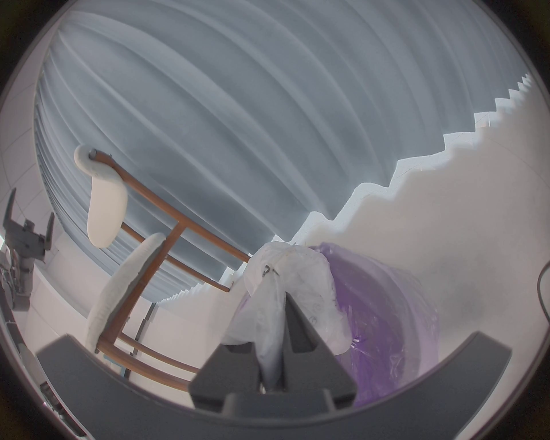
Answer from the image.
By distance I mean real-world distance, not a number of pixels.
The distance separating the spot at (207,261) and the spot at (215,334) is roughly 377 mm.
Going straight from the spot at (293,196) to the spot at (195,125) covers 404 mm.
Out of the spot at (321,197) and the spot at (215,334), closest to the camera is the spot at (321,197).
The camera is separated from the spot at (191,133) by 363 mm.
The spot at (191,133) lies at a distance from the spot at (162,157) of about 176 mm.
